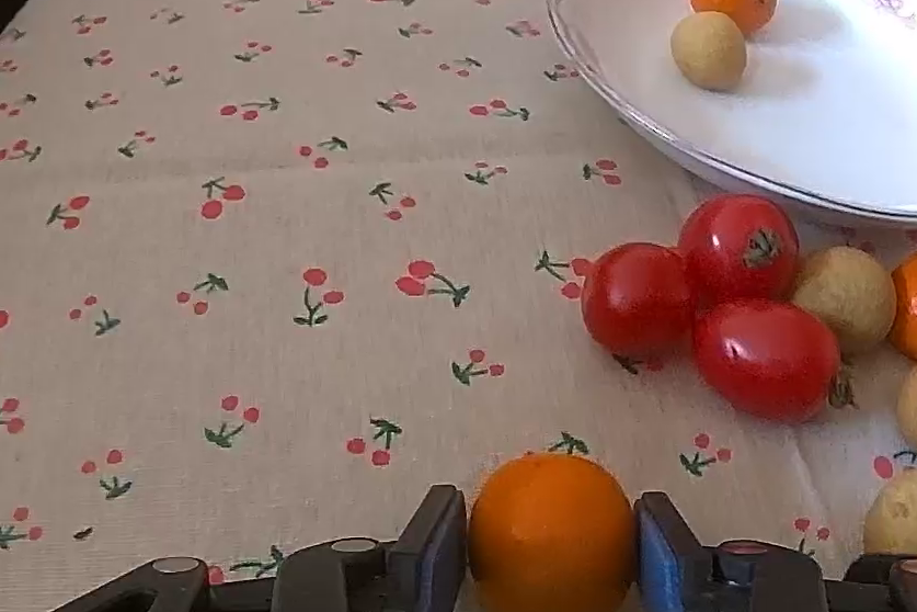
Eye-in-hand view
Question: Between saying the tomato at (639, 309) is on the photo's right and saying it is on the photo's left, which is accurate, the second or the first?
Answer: the first

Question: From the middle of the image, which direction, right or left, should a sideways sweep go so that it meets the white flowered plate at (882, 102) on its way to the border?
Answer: right

